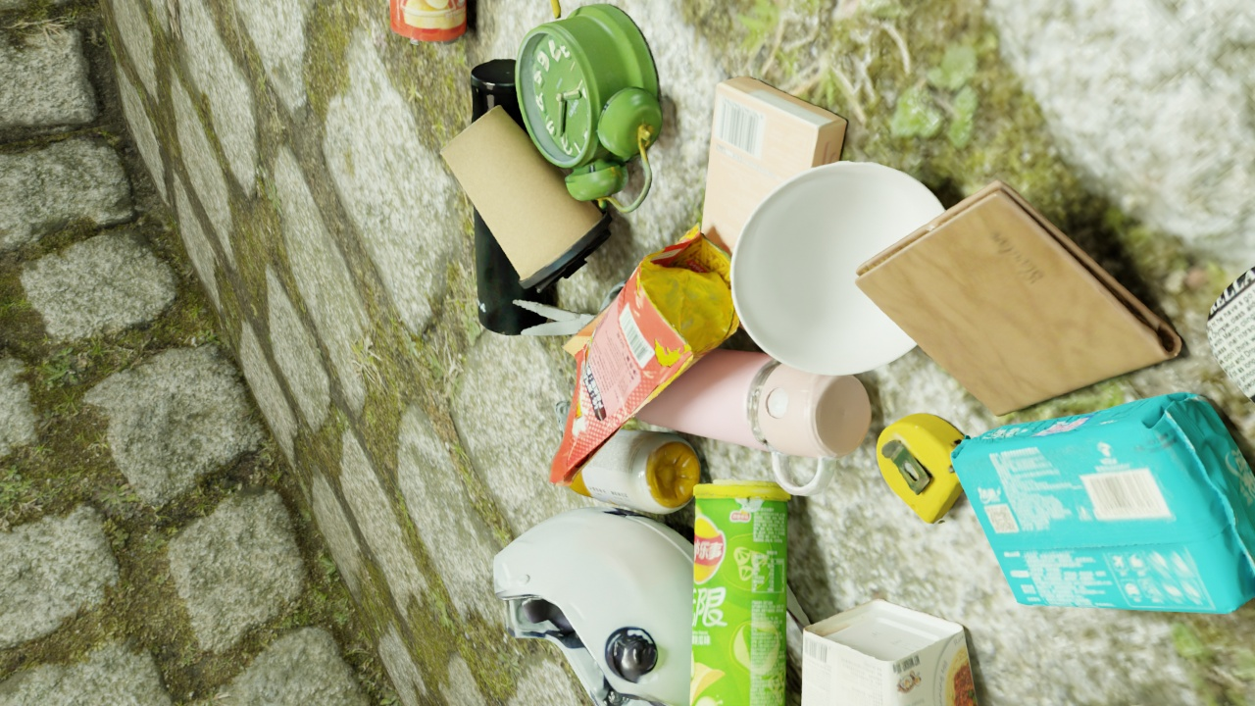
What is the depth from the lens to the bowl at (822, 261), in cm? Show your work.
Edge pixels: (836, 161), (836, 376)
Physical size parallel to the image plane ≈ 11.9 cm
Size in pixels = 376 − 161 = 215 px
Focal length ≈ 900 px
Distance = focal length × physical size ÷ size in pixels = 900 × 11.9 ÷ 215 = 49.8 cm
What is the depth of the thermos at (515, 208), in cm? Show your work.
Edge pixels: (470, 124), (581, 264)
Physical size parallel to the image plane ≈ 14.3 cm
Size in pixels = √((581 − 470)² + (264 − 124)²) = 179 px
Distance = focal length × physical size ÷ size in pixels = 900 × 14.3 ÷ 179 = 71.9 cm
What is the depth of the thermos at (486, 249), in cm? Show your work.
Edge pixels: (502, 59), (519, 334)
Physical size parallel to the image plane ≈ 25.1 cm
Size in pixels = √((519 − 502)² + (334 − 59)²) = 276 px
Distance = focal length × physical size ÷ size in pixels = 900 × 25.1 ÷ 276 = 81.8 cm
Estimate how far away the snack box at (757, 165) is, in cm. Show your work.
Edge pixels: (731, 78), (731, 252)
Physical size parallel to the image plane ≈ 11.1 cm
Size in pixels = 252 − 78 = 174 px
Distance = focal length × physical size ÷ size in pixels = 900 × 11.1 ÷ 174 = 57.4 cm
